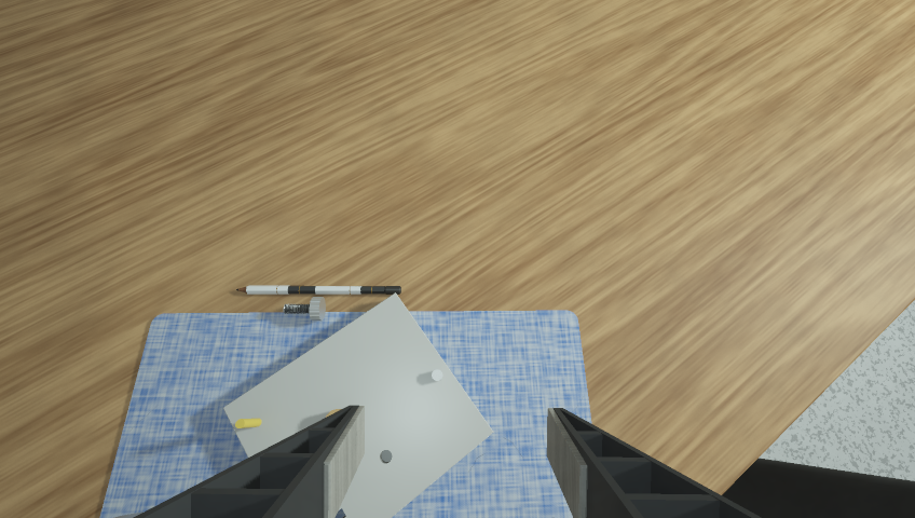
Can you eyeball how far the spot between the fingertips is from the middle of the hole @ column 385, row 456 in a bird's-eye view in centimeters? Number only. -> 5
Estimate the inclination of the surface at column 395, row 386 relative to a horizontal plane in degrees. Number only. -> 0
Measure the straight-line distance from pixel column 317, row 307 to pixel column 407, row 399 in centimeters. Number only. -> 10
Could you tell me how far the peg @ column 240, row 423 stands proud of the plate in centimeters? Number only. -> 3
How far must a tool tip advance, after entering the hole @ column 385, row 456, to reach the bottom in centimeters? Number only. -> 1
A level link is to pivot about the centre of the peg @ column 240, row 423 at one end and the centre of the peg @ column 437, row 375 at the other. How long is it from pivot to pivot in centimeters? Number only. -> 13
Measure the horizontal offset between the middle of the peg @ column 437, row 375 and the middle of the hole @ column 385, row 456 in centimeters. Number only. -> 6
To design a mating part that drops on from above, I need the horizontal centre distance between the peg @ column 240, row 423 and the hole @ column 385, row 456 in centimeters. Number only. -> 9
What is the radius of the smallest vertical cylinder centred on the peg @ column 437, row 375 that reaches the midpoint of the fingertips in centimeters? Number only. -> 3
